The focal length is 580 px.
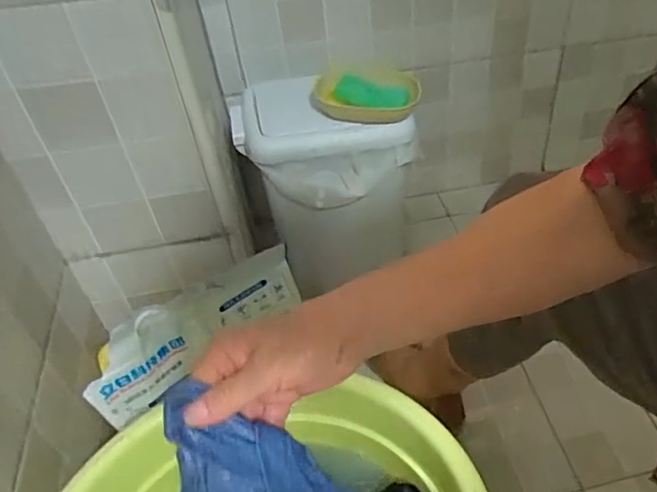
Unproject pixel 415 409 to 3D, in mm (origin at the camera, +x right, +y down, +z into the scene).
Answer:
(80, 150, 520)

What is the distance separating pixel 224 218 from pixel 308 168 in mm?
164

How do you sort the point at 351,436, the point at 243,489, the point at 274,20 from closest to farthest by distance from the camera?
the point at 243,489 → the point at 351,436 → the point at 274,20

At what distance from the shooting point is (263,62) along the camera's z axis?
1010mm

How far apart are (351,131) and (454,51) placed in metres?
0.376

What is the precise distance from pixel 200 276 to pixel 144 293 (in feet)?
0.246

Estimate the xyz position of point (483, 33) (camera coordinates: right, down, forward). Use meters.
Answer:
(0.293, -0.399, 1.066)

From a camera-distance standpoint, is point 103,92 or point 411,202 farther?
point 411,202

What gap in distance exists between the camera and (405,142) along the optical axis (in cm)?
84.6

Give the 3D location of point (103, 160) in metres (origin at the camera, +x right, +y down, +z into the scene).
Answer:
(-0.244, -0.095, 0.679)

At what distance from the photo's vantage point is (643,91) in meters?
0.300

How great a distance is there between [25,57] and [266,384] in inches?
17.01

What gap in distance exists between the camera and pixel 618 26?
1108mm

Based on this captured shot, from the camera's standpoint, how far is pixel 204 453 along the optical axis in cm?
36.8

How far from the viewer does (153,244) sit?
0.764m

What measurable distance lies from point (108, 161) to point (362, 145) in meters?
0.335

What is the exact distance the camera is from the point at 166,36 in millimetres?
609

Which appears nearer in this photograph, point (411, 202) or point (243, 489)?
point (243, 489)

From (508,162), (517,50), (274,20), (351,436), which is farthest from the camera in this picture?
(508,162)

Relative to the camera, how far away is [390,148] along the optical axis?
85.0 centimetres

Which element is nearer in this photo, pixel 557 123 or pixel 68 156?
pixel 68 156

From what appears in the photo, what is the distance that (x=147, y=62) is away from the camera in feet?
2.011

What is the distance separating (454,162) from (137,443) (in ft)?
2.906
